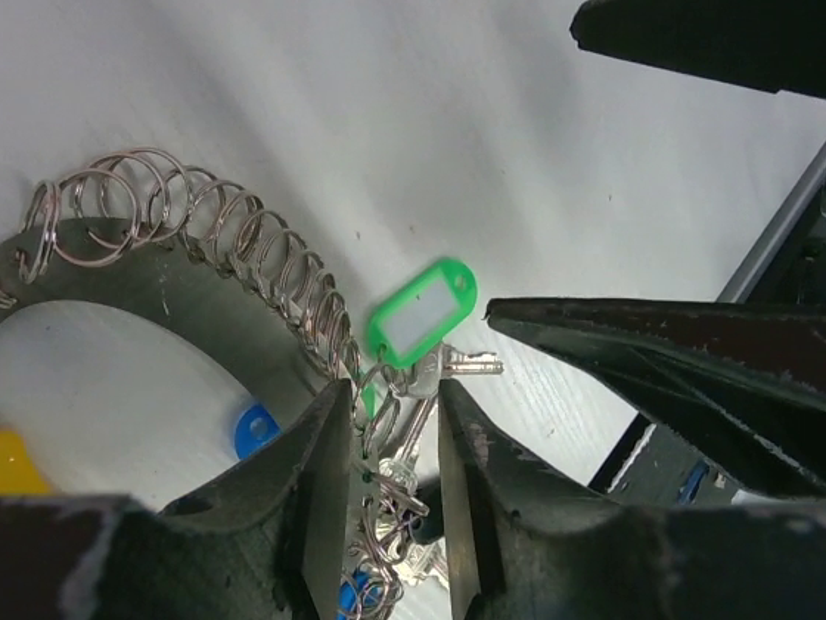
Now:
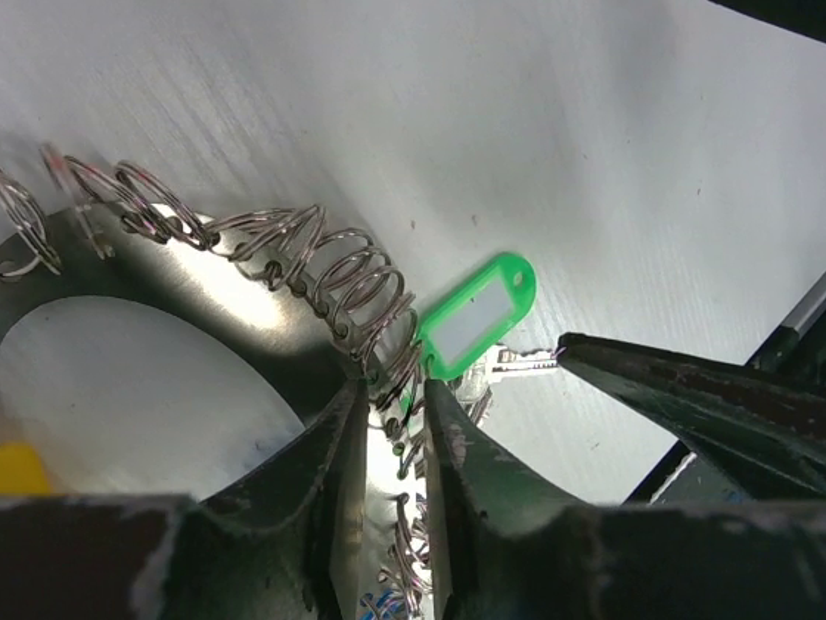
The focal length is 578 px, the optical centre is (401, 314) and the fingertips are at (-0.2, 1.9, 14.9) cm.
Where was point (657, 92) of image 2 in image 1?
[559, 116]
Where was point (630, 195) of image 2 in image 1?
[548, 202]
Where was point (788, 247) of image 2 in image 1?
[704, 243]
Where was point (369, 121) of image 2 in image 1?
[314, 150]
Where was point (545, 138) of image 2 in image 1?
[466, 158]
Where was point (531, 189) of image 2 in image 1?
[460, 201]
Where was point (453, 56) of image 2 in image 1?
[379, 95]
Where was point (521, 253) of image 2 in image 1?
[460, 258]
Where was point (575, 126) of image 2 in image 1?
[492, 147]
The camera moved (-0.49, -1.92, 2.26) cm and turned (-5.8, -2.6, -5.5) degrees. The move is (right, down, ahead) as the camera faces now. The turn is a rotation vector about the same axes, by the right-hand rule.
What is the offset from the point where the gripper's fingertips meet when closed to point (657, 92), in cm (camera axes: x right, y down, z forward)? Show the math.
Same point in image 1: (559, 116)
Lens distortion: small
Corrected for the turn = (559, 116) rotated by (5.8, 2.6, 5.5) degrees = (617, 63)
Disparity in x = 617 - 657 = -40 px
Pixels from centre = 617 - 401 = 216 px
Depth = (focal length * move right - pixels from centre * move ahead) / disparity = (578 * (-0.49) - 216 * 2.26) / (-40) = (-283.22 - 488.16) / (-40) = -771.38 / (-40) = 19.3 cm
Right of the camera = (x - centre x) * depth / focal length = (657 - 401) * 19.3 / 578 = 8.5 cm
Down from the camera = (y - centre y) * depth / focal length = (92 - 314) * 19.3 / 578 = -7.4 cm
Offset = (right, down, depth) - fingertips = (8.5, -7.4, 19.3) - (-0.2, 1.9, 14.9) = (8.7, -9.3, 4.4) cm
Between the fingers? no
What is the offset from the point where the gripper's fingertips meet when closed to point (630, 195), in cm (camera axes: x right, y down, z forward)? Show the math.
Same point in image 1: (548, 202)
Lens distortion: small
Corrected for the turn = (548, 202) rotated by (5.8, 2.6, 5.5) degrees = (594, 155)
Disparity in y = 155 - 195 = -40 px
Pixels from centre = 155 - 314 = -159 px
Depth = (focal length * move down - pixels from centre * move ahead) / disparity = (578 * (-1.92) - (-159) * 2.26) / (-40) = (-1109.76 - (-359.34)) / (-40) = -750.42 / (-40) = 18.8 cm
Right of the camera = (x - centre x) * depth / focal length = (630 - 401) * 18.8 / 578 = 7.4 cm
Down from the camera = (y - centre y) * depth / focal length = (195 - 314) * 18.8 / 578 = -3.9 cm
Offset = (right, down, depth) - fingertips = (7.4, -3.9, 18.8) - (-0.2, 1.9, 14.9) = (7.6, -5.8, 3.9) cm
Between the fingers? no
